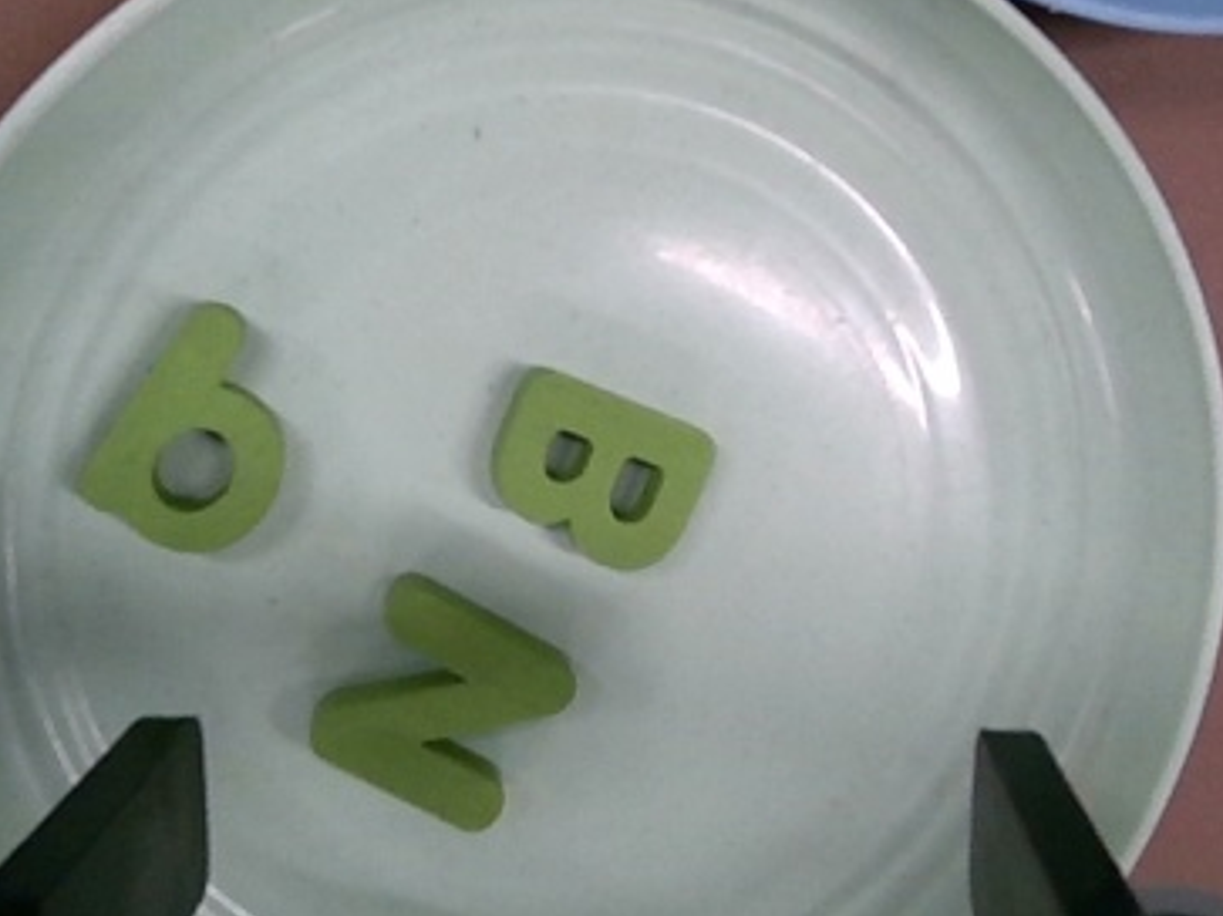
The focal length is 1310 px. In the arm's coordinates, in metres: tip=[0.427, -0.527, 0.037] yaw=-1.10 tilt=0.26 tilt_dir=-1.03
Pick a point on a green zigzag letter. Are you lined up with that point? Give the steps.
Green zigzag letter: at (389, 735)
Where the gripper would land: (550, 701)
Offset right in the picture: about -0.024 m
Offset up in the picture: about -0.003 m
Picture right, in the arm's axes = (cos(yaw), sin(yaw)) = (cos(-1.10), sin(-1.10)) = (0.454, -0.891)
Picture up, in the arm's axes = (-sin(yaw), cos(yaw)) = (0.891, 0.454)
Move = offset right * picture right + offset up * picture up = -0.024 * (0.454, -0.891) + (-0.003) * (0.891, 0.454) = (-0.014, 0.020) m
Target = tip + move = (0.427, -0.527) + (-0.014, 0.020) = (0.413, -0.507) m
Length of the move = sqrt((-0.014)^2 + 0.020^2) = 0.024 m
Lined up (within 0.02 m)? 0.024 >= 0.02, so no
